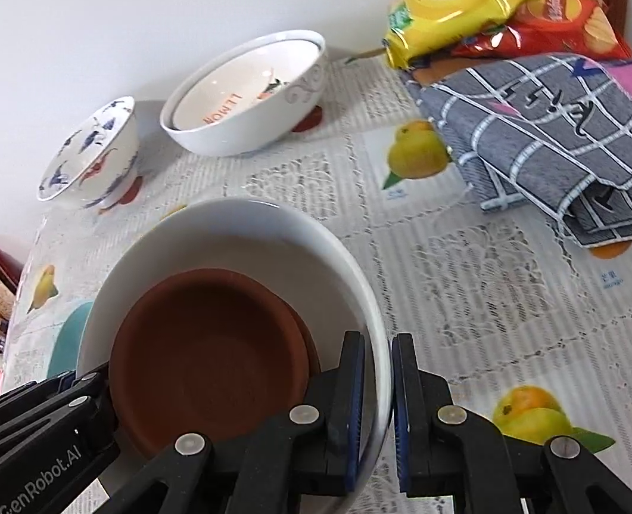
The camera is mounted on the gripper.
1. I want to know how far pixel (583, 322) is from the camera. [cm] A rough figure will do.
I'd say 18 cm.
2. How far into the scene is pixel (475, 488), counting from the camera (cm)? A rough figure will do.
Maybe 5 cm.
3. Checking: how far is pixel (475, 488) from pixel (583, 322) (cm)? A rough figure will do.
About 18 cm.
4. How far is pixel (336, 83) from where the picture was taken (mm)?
Somewhere near 402 mm.
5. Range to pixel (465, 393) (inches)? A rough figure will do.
Approximately 7 in.
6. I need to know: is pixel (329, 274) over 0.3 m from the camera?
no
